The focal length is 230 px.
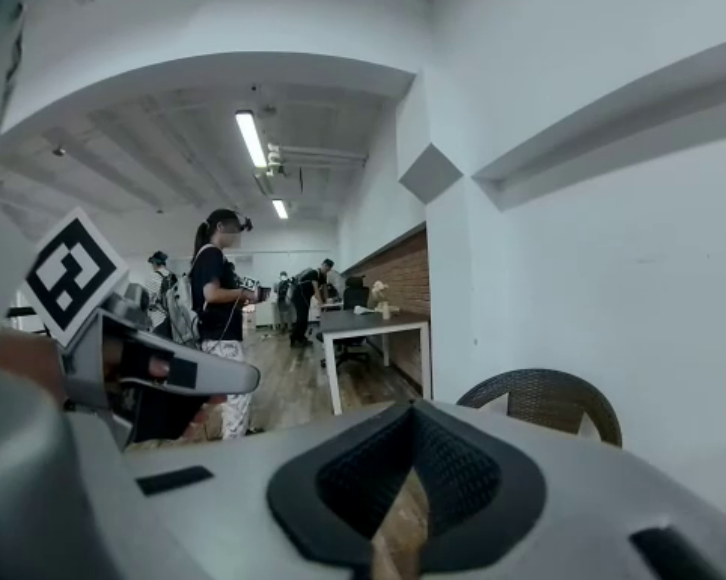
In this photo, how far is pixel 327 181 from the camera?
166.14 inches

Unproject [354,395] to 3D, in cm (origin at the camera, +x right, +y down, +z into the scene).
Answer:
(-10.2, 99.6, 206.5)

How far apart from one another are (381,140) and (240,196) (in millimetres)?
4546

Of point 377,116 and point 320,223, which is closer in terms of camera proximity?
point 377,116

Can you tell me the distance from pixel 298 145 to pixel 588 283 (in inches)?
146.48

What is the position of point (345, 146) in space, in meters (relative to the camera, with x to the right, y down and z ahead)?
(-0.323, -2.105, 3.085)

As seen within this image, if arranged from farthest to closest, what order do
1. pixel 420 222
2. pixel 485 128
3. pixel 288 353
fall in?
pixel 288 353 > pixel 420 222 > pixel 485 128

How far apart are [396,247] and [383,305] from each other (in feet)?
2.663

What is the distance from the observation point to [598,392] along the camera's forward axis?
416 millimetres

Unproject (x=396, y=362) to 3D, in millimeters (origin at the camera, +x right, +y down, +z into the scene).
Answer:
(374, 838, 2533)

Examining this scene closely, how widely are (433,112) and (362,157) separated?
2.334 meters

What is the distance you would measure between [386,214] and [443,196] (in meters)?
1.186

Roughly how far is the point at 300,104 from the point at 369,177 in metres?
1.203

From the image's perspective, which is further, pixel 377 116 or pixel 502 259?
pixel 377 116

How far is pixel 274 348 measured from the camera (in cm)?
410.5

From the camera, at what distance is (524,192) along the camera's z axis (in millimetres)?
724

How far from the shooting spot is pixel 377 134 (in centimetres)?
240.1

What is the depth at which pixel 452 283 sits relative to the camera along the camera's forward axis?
1.011 m

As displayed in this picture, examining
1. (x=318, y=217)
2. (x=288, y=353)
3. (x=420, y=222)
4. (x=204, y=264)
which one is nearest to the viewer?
(x=204, y=264)

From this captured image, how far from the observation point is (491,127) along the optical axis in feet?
2.225

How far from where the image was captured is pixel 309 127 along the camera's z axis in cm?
264.8

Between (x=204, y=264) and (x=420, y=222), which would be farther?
(x=420, y=222)

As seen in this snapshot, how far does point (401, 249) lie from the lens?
2.212 meters
